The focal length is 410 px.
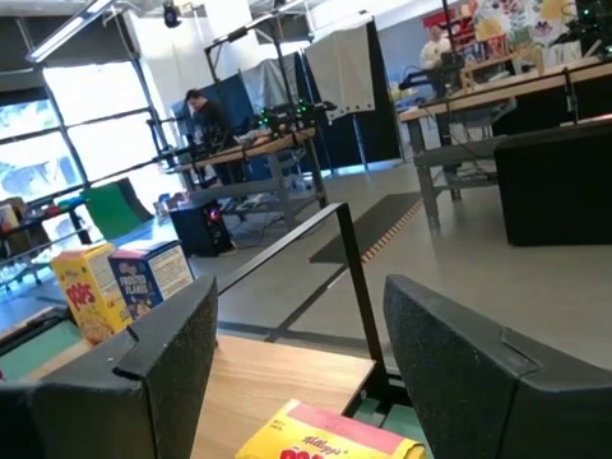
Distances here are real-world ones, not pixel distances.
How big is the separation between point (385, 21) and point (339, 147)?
48.01 inches

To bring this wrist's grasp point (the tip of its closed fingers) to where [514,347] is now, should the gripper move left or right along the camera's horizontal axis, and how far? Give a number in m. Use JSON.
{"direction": "right", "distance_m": 0.032}

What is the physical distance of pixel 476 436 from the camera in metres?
0.07

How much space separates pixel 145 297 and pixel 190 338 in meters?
0.34

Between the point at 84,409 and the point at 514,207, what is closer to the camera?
the point at 84,409

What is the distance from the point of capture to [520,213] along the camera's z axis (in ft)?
7.56

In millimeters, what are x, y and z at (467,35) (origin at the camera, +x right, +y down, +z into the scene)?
(1045, -1267, 2776)

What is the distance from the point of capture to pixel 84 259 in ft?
1.46

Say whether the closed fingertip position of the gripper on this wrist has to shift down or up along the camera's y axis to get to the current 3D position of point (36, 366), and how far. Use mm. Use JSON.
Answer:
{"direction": "down", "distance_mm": 174}

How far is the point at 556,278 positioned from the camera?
194.0 cm

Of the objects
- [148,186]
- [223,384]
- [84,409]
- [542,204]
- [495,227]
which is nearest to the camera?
[84,409]

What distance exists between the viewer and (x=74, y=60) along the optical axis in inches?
171.50

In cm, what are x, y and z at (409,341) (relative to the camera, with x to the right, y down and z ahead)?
(2.3, 2.5, 9.3)

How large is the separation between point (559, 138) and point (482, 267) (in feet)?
2.35

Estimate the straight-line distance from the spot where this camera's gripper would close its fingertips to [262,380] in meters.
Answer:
0.27

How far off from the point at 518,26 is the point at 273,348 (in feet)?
9.87

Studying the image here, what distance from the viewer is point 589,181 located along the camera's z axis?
2.10m

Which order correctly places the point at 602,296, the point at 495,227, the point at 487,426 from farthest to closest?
1. the point at 495,227
2. the point at 602,296
3. the point at 487,426

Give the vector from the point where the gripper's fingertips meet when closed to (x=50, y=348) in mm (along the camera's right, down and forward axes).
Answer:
(-386, 161, 481)

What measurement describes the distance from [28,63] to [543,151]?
4.77 metres

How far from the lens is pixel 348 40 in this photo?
98.50 inches

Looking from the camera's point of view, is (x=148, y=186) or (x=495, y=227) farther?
(x=148, y=186)

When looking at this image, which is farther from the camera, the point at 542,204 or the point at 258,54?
the point at 258,54

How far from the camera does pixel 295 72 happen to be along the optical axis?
3547 mm

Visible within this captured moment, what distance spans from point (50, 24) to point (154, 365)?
549.6 centimetres

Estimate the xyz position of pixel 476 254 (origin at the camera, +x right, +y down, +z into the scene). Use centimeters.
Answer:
(92.0, 13.6, 232.6)

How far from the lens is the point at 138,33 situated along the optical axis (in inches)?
175.48
